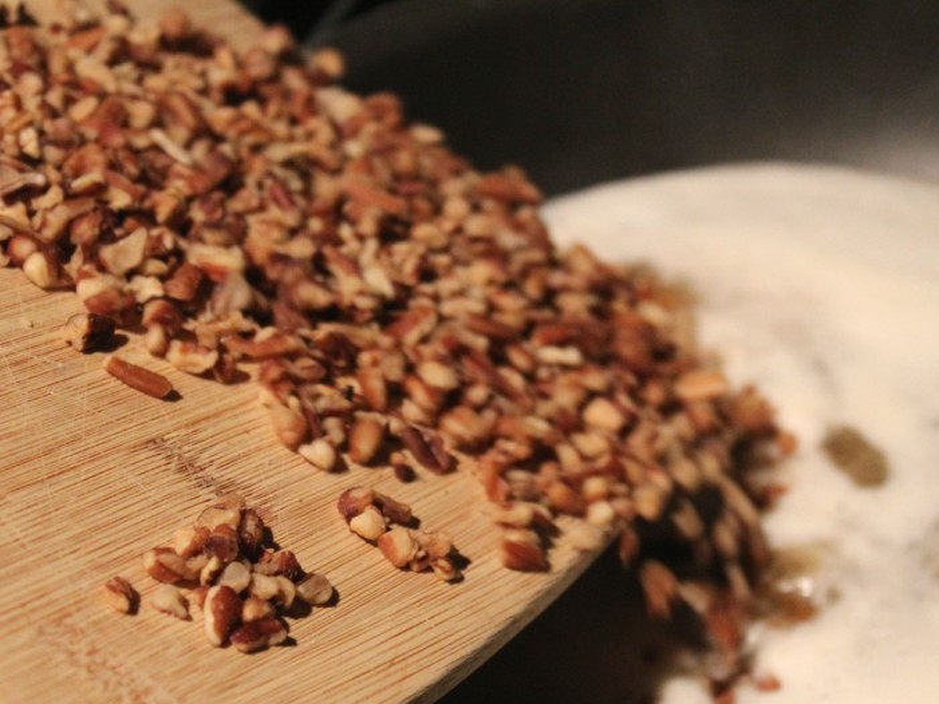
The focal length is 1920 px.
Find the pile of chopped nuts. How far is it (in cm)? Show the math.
Position in the image: (227, 578)
Edge pixels: (109, 581), (334, 592)
Apparent size = √((334 − 109)² + (592 − 581)²) = 225 px
Physical size ≈ 3.9 cm
Distance = focal length × physical size / apparent size = 1920 × 3.9 / 225 = 33.3 cm
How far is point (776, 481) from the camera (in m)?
0.441
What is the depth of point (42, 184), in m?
0.359
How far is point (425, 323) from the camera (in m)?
0.381
